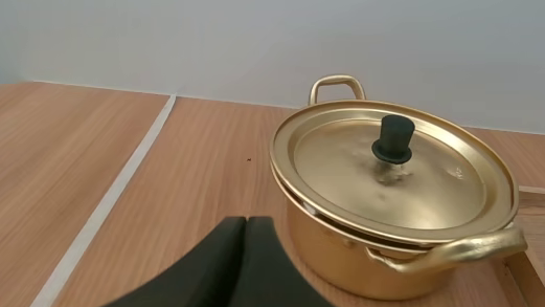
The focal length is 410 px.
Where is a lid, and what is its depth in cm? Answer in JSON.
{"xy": [408, 178], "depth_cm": 26.4}
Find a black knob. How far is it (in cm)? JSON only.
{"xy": [390, 149], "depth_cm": 27.5}
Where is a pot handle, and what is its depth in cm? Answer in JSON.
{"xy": [334, 79], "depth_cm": 35.8}
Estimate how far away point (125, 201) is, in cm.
33.0
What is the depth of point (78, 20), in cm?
45.2
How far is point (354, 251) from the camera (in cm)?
23.8
